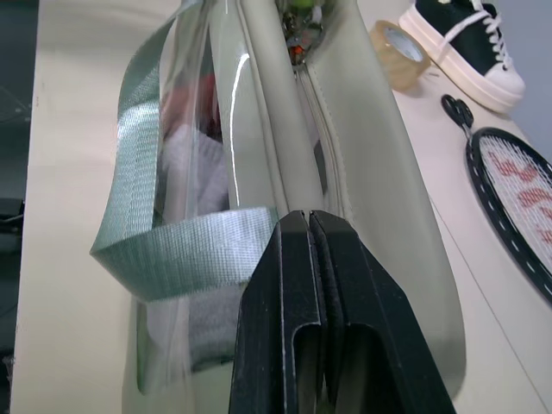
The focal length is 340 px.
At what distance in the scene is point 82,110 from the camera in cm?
26.9

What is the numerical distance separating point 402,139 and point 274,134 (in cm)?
5.1

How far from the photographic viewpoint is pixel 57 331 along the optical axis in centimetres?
18.2

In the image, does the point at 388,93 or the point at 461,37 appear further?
the point at 461,37

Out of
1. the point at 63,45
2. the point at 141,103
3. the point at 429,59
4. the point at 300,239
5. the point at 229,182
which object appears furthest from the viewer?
the point at 429,59

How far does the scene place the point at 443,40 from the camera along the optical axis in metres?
0.560

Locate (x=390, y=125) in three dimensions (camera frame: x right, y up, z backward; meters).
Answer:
(0.046, 0.031, -0.131)

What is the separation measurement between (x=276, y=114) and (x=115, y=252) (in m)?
0.069

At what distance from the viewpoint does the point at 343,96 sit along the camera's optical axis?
14.4 centimetres

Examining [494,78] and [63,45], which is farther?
[494,78]

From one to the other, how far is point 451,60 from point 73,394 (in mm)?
671

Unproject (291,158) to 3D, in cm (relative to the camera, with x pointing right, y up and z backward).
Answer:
(0.7, 1.6, -11.1)

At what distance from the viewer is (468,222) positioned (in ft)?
1.310

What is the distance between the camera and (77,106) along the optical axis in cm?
26.9

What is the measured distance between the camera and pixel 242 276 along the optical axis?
9.4 cm

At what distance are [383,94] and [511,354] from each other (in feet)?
0.989

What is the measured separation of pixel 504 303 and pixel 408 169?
310 mm

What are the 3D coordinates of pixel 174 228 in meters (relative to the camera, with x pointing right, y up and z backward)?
(-0.028, -0.006, -0.098)

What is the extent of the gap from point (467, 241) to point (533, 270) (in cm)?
8.3

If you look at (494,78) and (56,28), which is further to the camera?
(494,78)

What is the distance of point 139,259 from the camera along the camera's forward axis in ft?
0.338

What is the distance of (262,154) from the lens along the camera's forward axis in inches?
4.36

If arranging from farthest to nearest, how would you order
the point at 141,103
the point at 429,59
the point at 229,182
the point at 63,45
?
1. the point at 429,59
2. the point at 63,45
3. the point at 141,103
4. the point at 229,182
